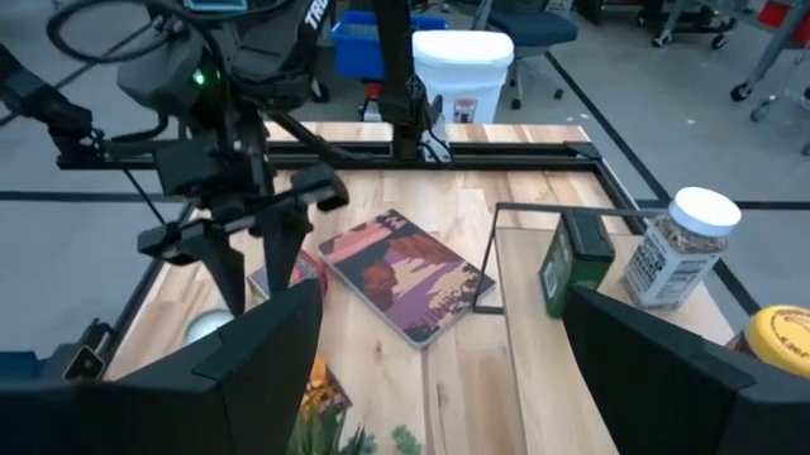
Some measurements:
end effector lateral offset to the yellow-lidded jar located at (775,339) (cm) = 18.9 to the right
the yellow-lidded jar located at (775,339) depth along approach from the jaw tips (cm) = 8.9
